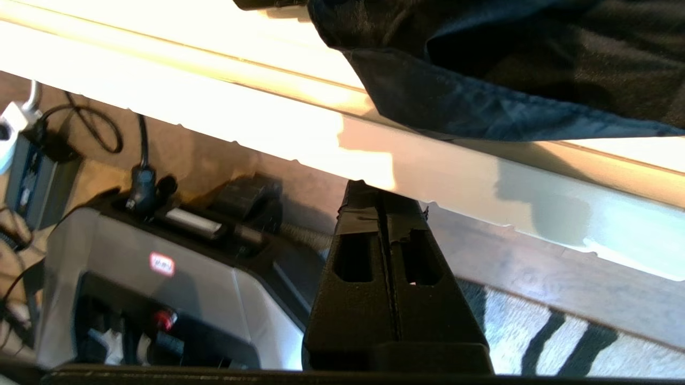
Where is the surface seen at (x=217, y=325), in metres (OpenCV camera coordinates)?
(-0.144, 0.152, 0.394)

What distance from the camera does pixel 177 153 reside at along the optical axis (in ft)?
2.104

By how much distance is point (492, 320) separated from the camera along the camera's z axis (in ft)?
1.830

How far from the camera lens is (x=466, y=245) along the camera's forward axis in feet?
1.761

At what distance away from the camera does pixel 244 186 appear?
1.737ft

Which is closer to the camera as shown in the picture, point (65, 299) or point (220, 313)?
point (220, 313)

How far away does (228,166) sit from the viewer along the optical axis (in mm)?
616

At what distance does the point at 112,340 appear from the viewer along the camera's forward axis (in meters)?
0.527

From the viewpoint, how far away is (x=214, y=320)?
0.392m

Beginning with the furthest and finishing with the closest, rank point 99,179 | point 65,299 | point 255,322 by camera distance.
1. point 99,179
2. point 65,299
3. point 255,322

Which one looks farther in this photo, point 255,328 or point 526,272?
point 526,272

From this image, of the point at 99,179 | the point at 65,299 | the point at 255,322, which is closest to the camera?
the point at 255,322

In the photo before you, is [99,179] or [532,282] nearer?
[532,282]

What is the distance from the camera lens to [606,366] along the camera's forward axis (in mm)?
525

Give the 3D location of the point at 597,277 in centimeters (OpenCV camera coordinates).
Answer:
(36.7, 12.1, 49.3)

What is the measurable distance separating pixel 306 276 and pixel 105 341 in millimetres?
369

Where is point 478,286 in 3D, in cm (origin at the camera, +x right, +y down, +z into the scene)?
(21.6, 14.8, 54.9)

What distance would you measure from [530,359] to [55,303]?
724mm

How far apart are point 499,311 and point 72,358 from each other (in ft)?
2.168

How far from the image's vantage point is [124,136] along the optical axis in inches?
26.24

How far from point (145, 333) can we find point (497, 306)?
1.694 ft

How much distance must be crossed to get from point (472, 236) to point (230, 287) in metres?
0.359

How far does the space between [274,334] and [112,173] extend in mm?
554
